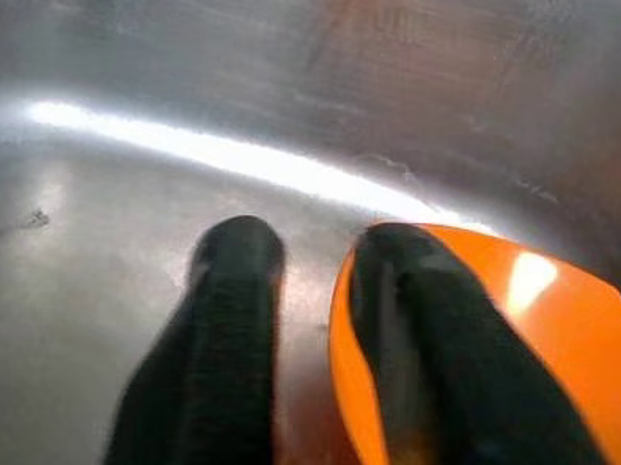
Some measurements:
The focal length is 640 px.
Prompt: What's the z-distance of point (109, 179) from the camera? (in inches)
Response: 13.4 inches from the camera.

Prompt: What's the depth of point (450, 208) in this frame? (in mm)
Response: About 389 millimetres.

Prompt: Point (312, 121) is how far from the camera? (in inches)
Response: It's roughly 14.6 inches from the lens.

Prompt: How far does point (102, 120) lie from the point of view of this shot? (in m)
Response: Around 0.344 metres.

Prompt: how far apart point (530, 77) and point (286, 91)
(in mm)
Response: 137 millimetres

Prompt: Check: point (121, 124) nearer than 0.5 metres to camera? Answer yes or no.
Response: yes

